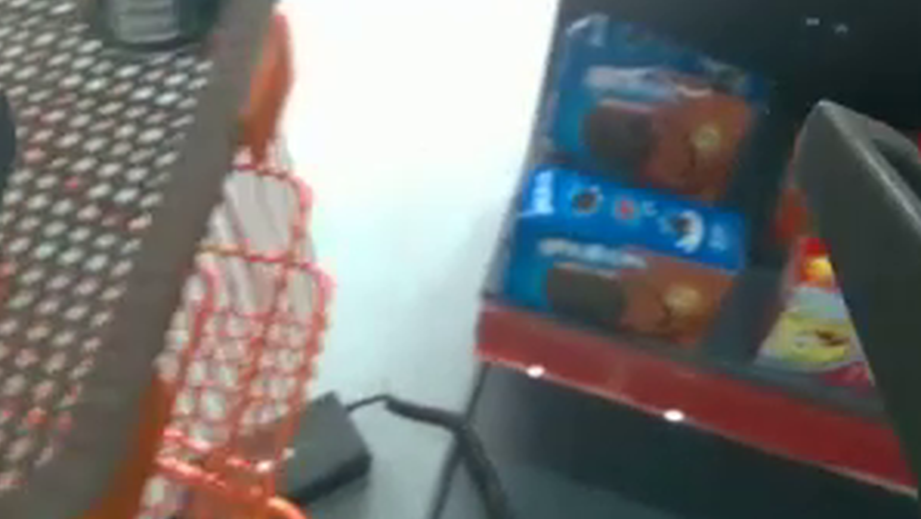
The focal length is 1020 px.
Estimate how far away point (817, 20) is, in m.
0.70
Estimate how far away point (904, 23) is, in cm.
66.4
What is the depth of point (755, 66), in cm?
74.1
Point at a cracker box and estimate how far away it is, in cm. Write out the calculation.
Position in the image: (622, 251)
Opposite edges: (513, 229), (731, 286)
Span in the image = √((731 - 513)² + (286 - 229)²) = 225 px
Real span ≈ 12.9 cm
Depth = focal length × real span / span in the image = 1020 × 12.9 / 225 = 58.5 cm
